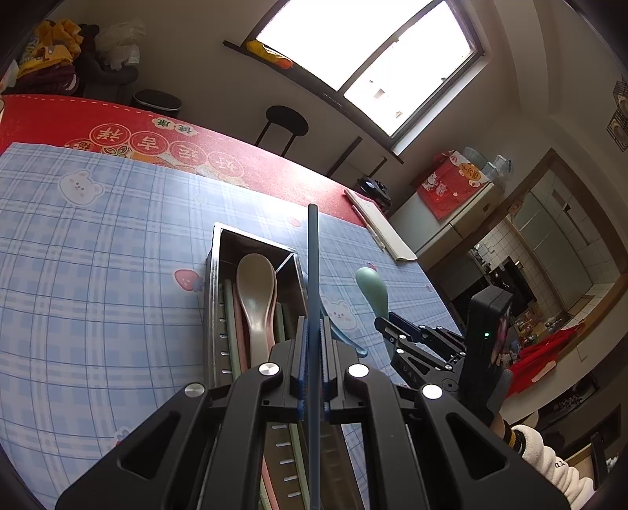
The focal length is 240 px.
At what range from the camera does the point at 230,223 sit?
0.958 ft

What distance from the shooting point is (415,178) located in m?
1.964

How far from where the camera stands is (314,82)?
112.3cm

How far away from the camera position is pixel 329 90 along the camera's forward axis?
3.951 ft

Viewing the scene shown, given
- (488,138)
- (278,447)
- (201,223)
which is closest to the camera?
(278,447)

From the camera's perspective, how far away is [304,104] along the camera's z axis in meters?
1.118

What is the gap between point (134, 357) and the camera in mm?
128

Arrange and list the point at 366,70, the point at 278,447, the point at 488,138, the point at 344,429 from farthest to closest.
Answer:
the point at 488,138 → the point at 366,70 → the point at 344,429 → the point at 278,447

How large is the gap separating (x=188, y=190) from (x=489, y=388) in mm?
401

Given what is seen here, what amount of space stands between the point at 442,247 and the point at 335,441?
2087 millimetres

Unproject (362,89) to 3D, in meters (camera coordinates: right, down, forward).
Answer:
(0.332, -1.143, 1.291)

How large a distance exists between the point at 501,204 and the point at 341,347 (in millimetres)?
2488

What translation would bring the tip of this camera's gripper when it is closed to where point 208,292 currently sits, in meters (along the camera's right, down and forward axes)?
(-0.080, -0.011, 0.043)

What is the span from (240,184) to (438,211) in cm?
179.2

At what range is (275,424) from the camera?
16.3cm

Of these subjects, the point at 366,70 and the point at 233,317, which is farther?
the point at 366,70

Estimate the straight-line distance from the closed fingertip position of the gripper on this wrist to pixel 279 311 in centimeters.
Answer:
11.6

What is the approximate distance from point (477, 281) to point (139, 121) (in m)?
3.936

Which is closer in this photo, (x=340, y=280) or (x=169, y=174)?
(x=169, y=174)

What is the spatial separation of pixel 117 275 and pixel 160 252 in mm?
52

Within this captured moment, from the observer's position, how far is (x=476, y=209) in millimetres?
1580

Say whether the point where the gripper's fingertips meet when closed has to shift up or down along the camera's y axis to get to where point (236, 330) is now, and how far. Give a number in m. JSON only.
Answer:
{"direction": "down", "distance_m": 0.026}

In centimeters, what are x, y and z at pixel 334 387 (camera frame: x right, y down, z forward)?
(0.8, 4.3, 7.4)

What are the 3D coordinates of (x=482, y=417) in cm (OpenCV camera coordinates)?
(14.1, 13.0, 13.1)

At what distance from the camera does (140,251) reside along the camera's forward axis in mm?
183

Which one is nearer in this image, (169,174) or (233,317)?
(233,317)

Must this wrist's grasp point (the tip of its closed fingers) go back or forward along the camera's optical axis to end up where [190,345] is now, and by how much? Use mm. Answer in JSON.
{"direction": "forward", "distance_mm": 36}
